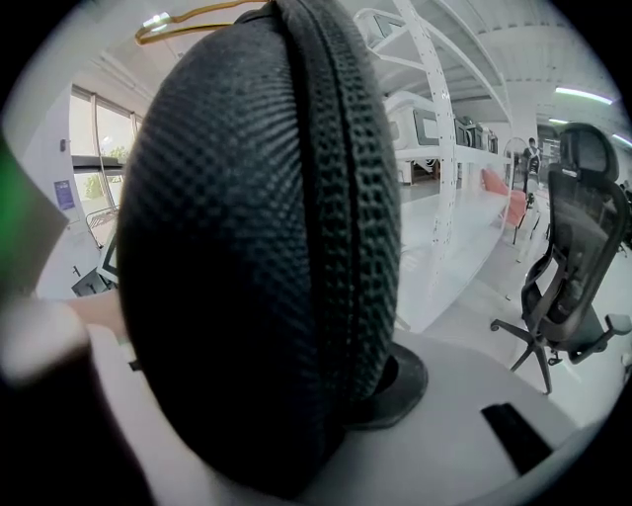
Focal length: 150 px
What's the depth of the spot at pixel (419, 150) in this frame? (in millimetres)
374mm.
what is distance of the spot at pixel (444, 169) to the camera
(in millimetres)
297mm.
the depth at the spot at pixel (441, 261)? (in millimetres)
433mm.
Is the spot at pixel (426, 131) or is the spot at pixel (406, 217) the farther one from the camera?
The spot at pixel (406, 217).
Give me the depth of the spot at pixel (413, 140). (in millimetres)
419mm.
